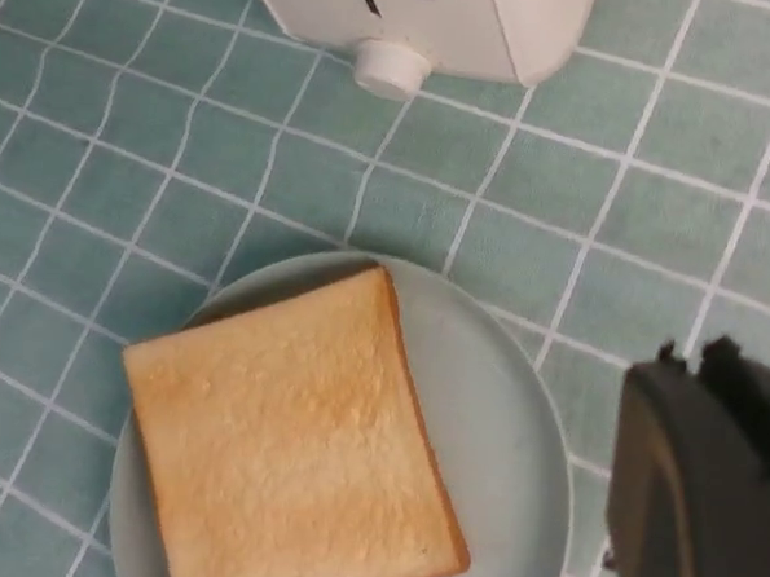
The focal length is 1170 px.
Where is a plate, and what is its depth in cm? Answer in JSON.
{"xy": [487, 406], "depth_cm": 46.5}
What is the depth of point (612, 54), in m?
0.507
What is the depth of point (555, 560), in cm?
43.4
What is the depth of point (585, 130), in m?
0.500
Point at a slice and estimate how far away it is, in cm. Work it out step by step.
Position in the image: (297, 484)
Opposite edges: (154, 493), (421, 418)
Span in the image = √((421 - 154)² + (493 - 418)²) = 277 px
Real span ≈ 10.6 cm
Distance from the camera = focal length × real span / span in the image = 1170 × 10.6 / 277 = 44.8 cm
